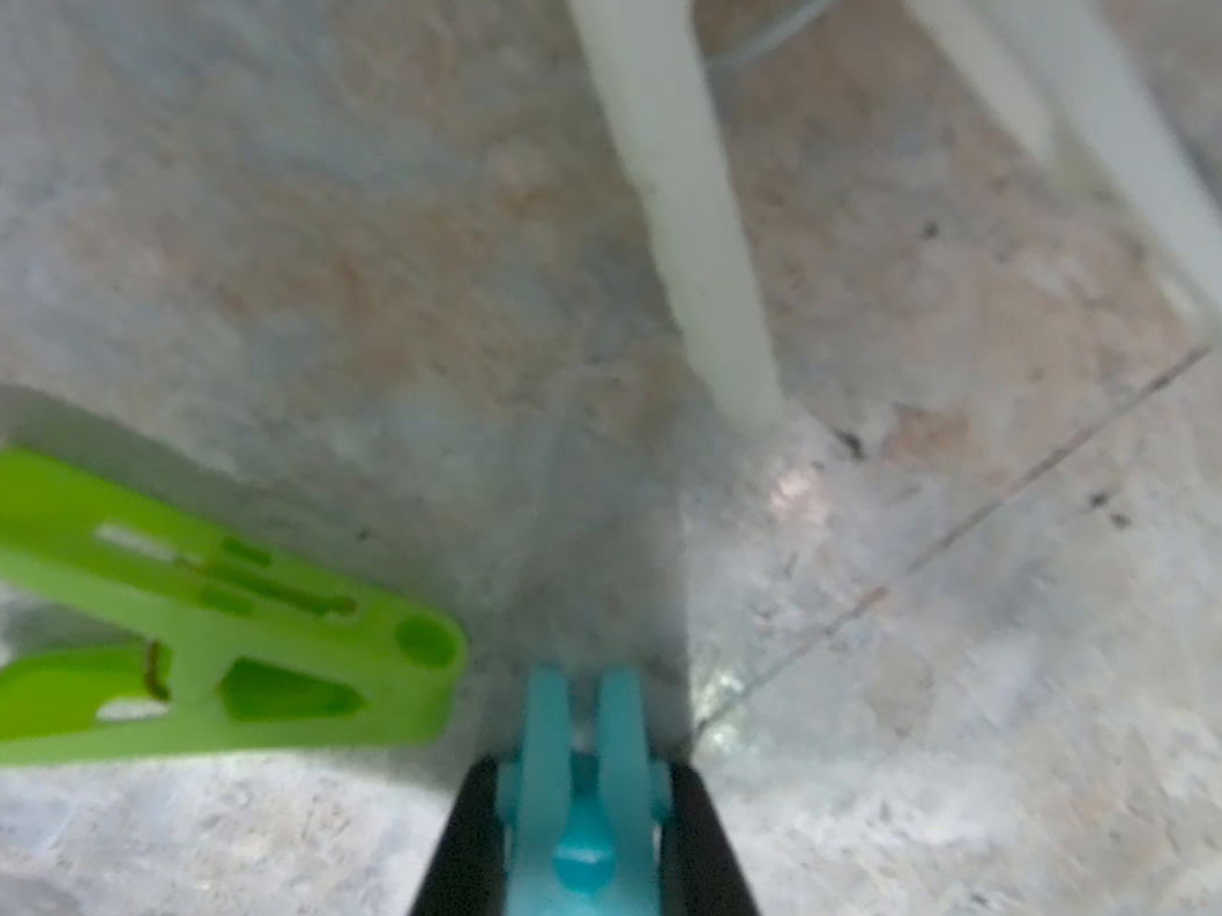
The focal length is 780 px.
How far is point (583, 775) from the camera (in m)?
0.083
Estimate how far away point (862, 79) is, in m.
0.061
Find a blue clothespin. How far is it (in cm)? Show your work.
Pixel: (580, 805)
Endpoints: (509, 848), (656, 848)
Size in the image = 656 − 509 = 147 px
Real size ≈ 1.5 cm
Distance = focal length × real size / size in the image = 780 × 1.5 / 147 = 8.0 cm
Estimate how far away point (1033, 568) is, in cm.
8.4
